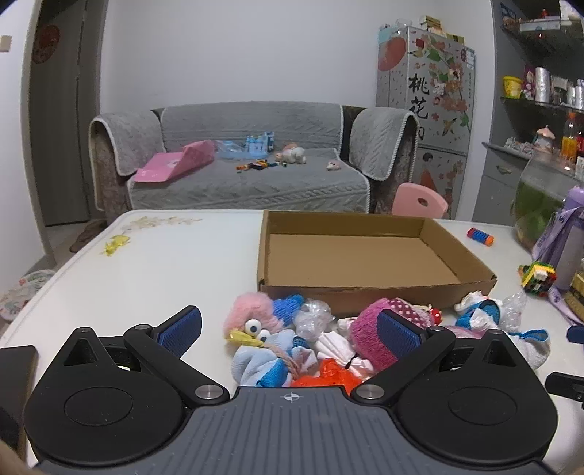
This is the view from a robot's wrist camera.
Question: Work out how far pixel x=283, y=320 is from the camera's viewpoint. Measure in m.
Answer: 0.26

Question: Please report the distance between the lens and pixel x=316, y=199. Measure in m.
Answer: 1.21

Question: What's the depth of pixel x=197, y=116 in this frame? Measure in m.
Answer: 1.49

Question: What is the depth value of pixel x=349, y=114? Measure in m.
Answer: 1.55

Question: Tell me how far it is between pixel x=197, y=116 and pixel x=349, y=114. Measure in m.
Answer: 0.96

